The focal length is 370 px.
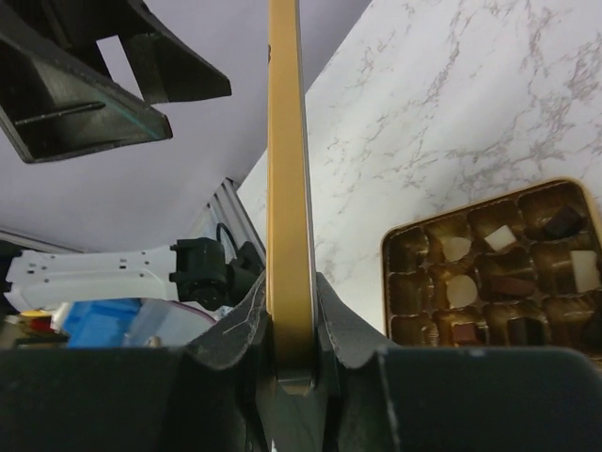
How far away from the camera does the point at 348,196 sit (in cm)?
52.2

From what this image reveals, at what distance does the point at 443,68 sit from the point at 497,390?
52.2 centimetres

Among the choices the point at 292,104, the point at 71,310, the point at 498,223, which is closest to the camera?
the point at 292,104

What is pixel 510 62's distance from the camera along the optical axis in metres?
0.408

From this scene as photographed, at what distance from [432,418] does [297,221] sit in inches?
3.01

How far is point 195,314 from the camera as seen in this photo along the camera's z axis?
2.354ft

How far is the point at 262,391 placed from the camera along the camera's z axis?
0.073m

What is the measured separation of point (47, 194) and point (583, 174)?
2.675 feet

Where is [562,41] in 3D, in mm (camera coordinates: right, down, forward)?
(270, -190, 374)

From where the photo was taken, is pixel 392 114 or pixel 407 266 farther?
pixel 392 114

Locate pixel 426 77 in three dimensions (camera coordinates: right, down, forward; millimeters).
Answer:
(171, -200, 490)

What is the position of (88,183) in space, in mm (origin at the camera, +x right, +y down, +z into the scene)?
(-406, -84, 705)

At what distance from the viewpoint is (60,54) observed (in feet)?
0.599

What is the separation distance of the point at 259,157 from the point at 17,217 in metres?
0.482

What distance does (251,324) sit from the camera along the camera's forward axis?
0.090m

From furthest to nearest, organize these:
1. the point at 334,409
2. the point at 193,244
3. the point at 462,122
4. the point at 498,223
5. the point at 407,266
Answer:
the point at 193,244 > the point at 462,122 > the point at 407,266 > the point at 498,223 > the point at 334,409

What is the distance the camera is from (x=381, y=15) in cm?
60.6

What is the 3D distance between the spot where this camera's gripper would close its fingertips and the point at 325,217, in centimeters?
39.7

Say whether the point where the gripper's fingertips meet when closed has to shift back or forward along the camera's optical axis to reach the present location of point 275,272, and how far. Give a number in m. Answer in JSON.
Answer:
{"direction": "back", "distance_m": 0.050}

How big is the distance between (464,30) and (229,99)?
0.426 m

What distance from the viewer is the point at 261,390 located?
71 mm

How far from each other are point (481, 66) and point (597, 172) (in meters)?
0.192

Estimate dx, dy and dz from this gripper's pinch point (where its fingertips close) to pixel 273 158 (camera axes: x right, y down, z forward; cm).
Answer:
(-0.6, -4.2, -3.5)

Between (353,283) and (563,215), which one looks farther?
(353,283)

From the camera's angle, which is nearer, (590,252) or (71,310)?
(590,252)

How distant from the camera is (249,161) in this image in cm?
81.1

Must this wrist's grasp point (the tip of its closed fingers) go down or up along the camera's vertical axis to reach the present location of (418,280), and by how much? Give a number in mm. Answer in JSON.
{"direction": "down", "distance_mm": 33}
